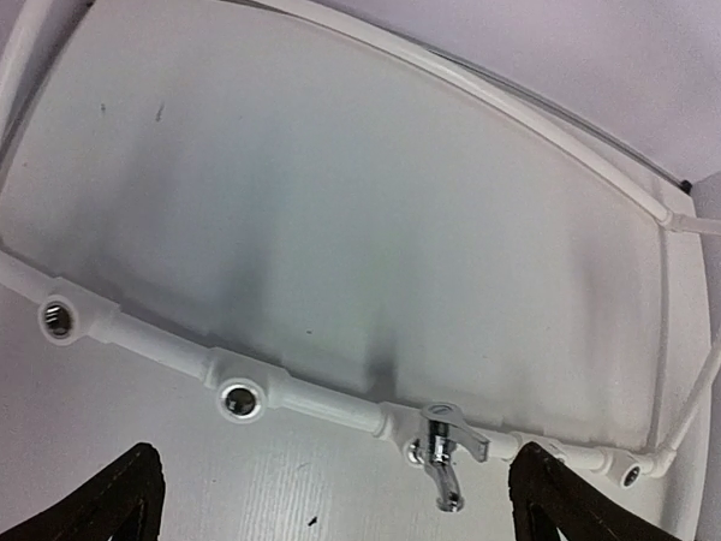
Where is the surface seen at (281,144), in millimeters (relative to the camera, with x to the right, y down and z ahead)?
(-77, -125, 388)

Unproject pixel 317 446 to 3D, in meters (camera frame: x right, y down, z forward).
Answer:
(-0.036, 0.152, 0.330)

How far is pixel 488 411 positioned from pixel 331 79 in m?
0.396

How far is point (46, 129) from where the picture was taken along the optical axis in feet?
1.015

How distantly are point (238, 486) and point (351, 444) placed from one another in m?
0.105

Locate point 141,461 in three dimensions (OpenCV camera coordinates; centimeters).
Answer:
(-5.2, 4.6, 8.1)

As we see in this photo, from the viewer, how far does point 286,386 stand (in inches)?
12.20

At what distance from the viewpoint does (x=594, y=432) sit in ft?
1.416

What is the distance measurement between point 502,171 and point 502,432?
303 millimetres

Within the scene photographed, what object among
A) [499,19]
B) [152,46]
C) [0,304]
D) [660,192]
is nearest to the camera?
[0,304]

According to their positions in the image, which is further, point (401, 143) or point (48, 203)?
point (401, 143)

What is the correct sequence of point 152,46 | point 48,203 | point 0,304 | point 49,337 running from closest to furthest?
point 49,337 < point 0,304 < point 48,203 < point 152,46

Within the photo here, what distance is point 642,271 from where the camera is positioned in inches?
20.96

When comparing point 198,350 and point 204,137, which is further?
point 204,137

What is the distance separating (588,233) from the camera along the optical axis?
0.503 meters

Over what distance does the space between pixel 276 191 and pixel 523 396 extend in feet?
1.091

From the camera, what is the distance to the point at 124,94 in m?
0.346

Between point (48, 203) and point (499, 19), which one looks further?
point (499, 19)

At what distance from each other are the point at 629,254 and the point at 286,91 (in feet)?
1.731

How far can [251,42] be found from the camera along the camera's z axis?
408 millimetres

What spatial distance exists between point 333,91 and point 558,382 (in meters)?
0.418

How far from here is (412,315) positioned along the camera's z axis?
15.28 inches

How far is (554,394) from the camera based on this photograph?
0.422 metres
